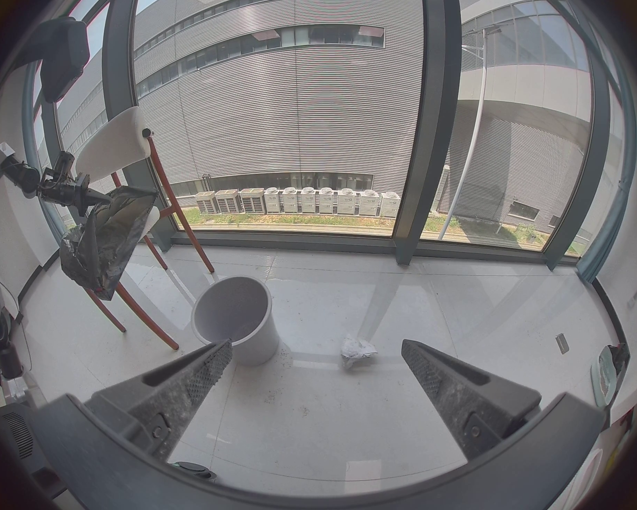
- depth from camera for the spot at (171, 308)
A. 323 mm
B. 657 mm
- B
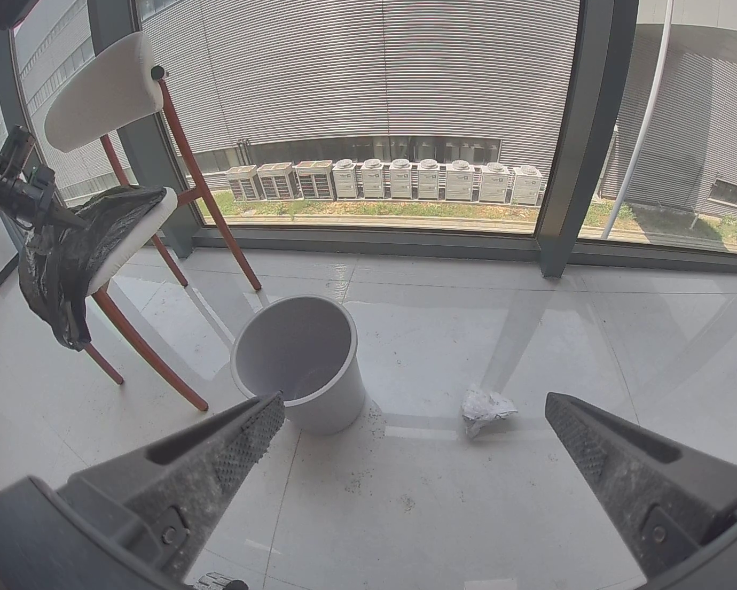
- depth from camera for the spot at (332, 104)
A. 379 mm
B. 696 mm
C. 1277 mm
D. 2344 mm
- B
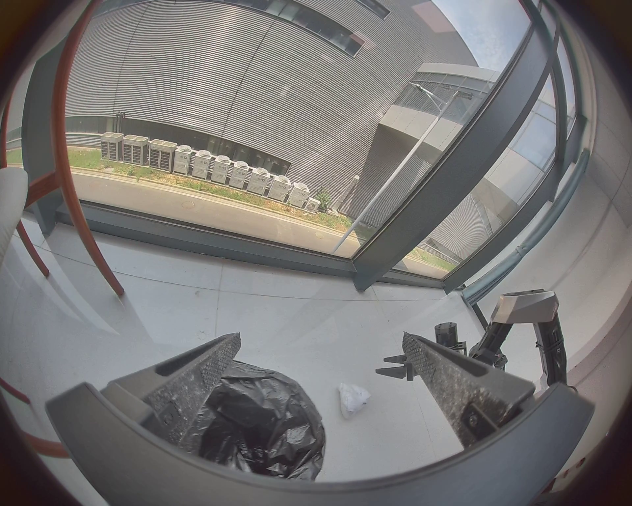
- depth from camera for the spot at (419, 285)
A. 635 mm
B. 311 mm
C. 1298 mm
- C
